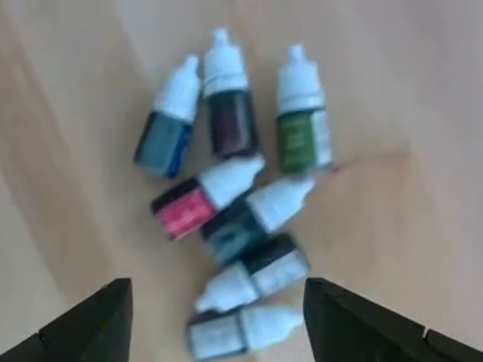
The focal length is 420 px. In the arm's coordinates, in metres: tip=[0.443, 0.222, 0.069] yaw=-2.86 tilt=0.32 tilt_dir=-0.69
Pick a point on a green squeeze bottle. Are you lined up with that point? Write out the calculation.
Green squeeze bottle: at (305, 152)
Spot straight below the gripper: (240, 262)
Error right in the image ≈ 0.024 m
Error up in the image ≈ 0.042 m
Image right, in the arm's axes = (cos(yaw), sin(yaw)) = (cos(-2.86), sin(-2.86)) = (-0.961, -0.278)
Image up, in the arm's axes = (-sin(yaw), cos(yaw)) = (0.278, -0.961)
Move = error right · image right + error up · image up = 0.024 · (-0.961, -0.278) + 0.042 · (0.278, -0.961) = (-0.011, -0.047) m
Goal = tip + move = (0.443, 0.222) + (-0.011, -0.047) = (0.432, 0.175) m
Length of the move = √((-0.011)² + (-0.047)²) = 0.048 m
Lined up (within 0.02 m)? 0.048 ≥ 0.02, so no
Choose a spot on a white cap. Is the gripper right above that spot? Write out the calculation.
White cap: at (224, 70)
Spot straight below the gripper: (240, 262)
Error right in the image ≈ -0.007 m
Error up in the image ≈ 0.073 m
Image right, in the arm's axes = (cos(yaw), sin(yaw)) = (cos(-2.86), sin(-2.86)) = (-0.961, -0.278)
Image up, in the arm's axes = (-sin(yaw), cos(yaw)) = (0.278, -0.961)
Move = error right · image right + error up · image up = -0.007 · (-0.961, -0.278) + 0.073 · (0.278, -0.961) = (0.027, -0.068) m
Goal = tip + move = (0.443, 0.222) + (0.027, -0.068) = (0.470, 0.154) m
Length of the move = √(0.027² + (-0.068)²) = 0.073 m
Lined up (within 0.02 m)? 0.073 ≥ 0.02, so no
